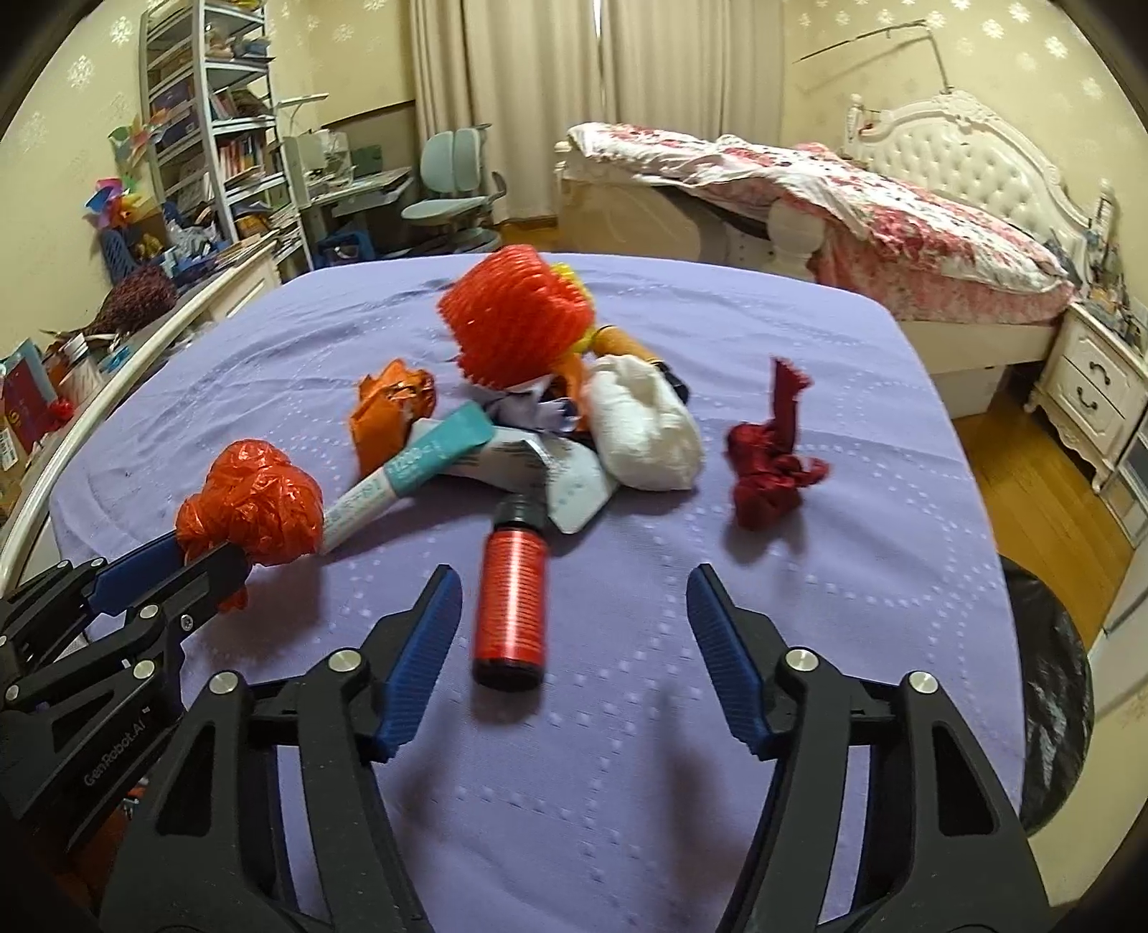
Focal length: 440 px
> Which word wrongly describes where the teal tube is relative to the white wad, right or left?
right
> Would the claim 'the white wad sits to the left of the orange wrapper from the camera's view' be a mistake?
yes
